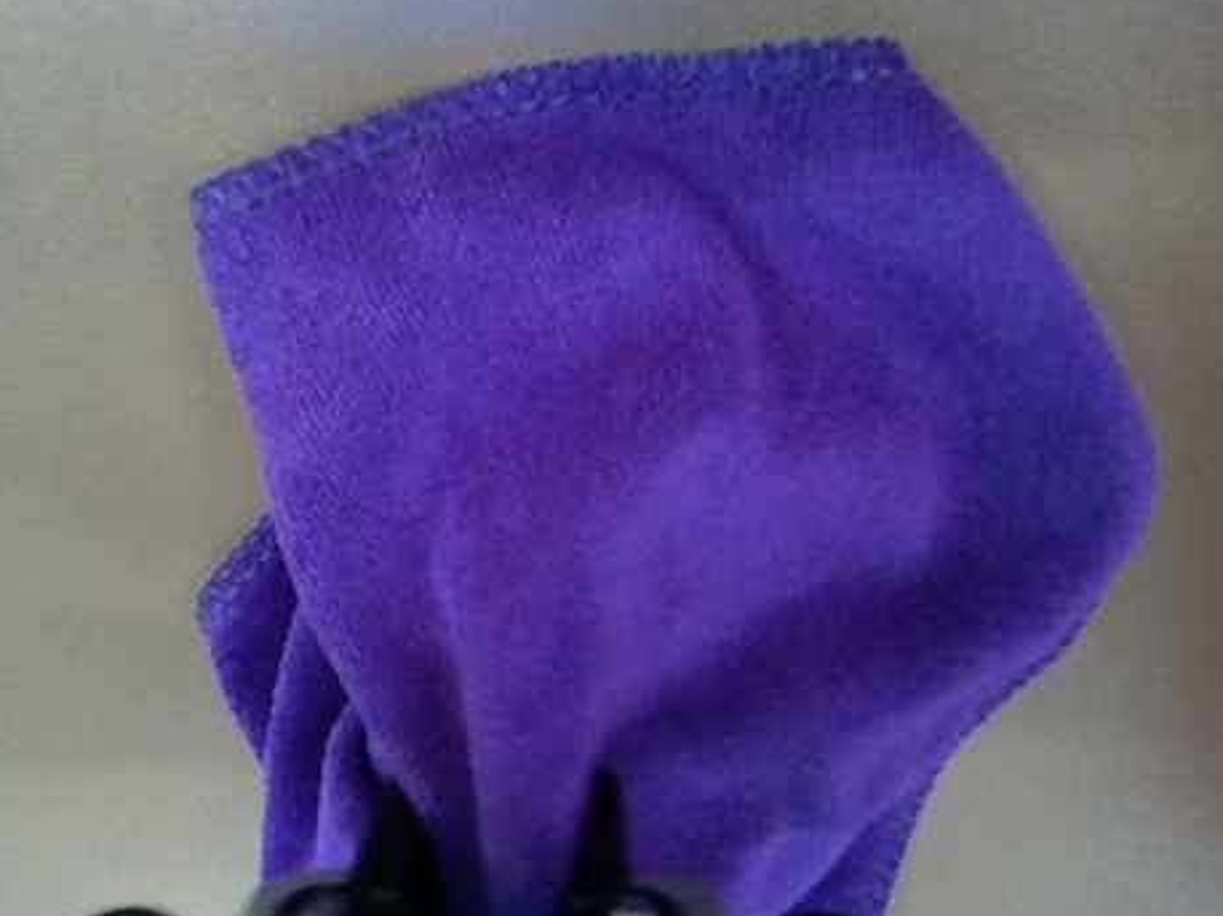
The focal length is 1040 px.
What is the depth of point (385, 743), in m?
0.14
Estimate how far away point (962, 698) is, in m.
0.16
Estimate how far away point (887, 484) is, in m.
0.14
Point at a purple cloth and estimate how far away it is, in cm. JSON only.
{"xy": [700, 428], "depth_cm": 13.5}
